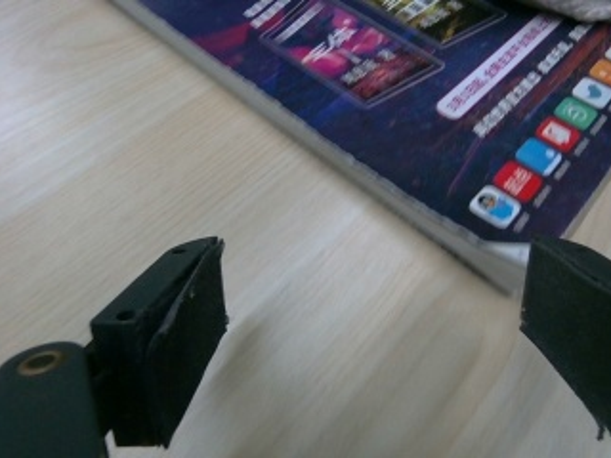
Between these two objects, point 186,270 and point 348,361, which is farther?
point 348,361

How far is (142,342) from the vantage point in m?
0.064

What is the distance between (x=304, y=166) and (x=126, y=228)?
0.061 metres

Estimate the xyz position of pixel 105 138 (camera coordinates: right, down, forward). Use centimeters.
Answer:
(-7.1, -3.3, 15.5)

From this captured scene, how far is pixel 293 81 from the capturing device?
0.154m

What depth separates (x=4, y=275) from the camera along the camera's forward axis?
130mm

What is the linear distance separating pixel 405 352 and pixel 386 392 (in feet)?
0.039

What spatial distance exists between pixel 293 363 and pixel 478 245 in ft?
0.202

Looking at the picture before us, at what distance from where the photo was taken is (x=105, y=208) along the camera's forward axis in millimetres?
140

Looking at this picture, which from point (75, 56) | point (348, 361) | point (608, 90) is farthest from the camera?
point (75, 56)

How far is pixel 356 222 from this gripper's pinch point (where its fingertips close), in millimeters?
23

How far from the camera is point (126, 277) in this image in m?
0.128

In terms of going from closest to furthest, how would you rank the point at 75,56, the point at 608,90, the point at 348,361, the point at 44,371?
the point at 44,371, the point at 348,361, the point at 608,90, the point at 75,56

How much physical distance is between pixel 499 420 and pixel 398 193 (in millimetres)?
69

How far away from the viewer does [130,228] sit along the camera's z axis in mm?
136

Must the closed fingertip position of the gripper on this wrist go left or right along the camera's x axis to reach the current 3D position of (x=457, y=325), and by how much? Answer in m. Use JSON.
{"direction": "right", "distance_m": 0.024}

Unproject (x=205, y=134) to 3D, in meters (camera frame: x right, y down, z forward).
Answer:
(-0.036, -0.034, 0.154)

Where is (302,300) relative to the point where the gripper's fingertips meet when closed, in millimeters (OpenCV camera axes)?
(-20, 13, 9)

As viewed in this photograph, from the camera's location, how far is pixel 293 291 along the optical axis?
0.123 meters

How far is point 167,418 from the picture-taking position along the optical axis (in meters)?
0.069

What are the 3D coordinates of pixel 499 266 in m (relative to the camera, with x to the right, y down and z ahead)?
(0.055, 0.011, 0.114)

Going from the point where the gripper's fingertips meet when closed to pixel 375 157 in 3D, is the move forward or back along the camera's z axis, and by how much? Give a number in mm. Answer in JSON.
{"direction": "forward", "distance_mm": 23}

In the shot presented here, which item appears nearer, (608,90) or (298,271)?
(298,271)

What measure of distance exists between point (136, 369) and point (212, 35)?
0.142m

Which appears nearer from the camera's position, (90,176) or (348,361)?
(348,361)

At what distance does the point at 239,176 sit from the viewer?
0.474ft

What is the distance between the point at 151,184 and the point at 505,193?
11.6 cm
